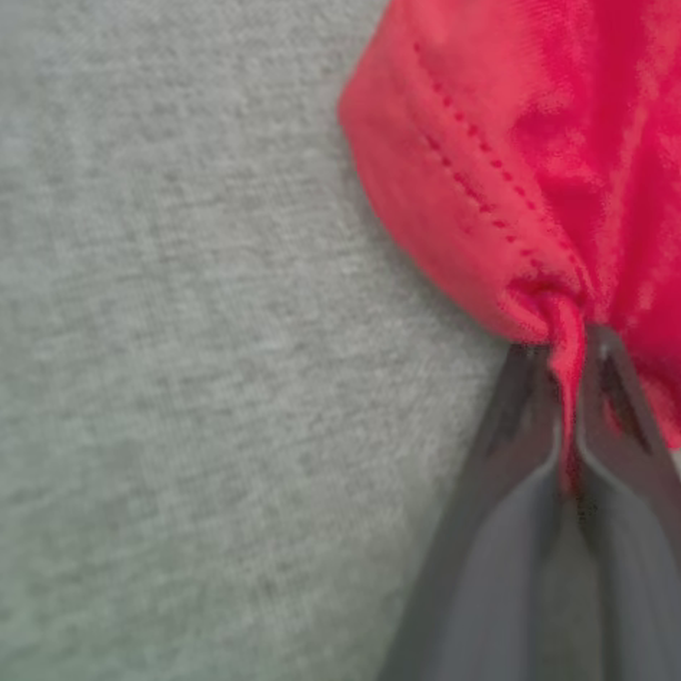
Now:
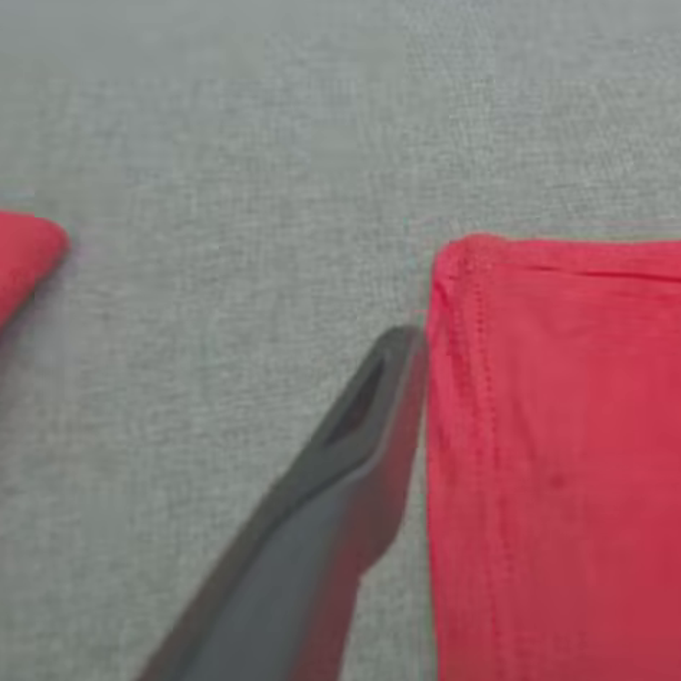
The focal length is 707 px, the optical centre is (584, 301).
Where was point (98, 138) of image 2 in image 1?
out of view
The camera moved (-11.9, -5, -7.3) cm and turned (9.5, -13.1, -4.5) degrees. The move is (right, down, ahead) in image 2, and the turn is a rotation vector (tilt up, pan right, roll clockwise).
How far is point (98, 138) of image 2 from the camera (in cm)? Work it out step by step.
In image 1: out of view, so can't triangulate
Estimated depth ≈ 21.4 cm
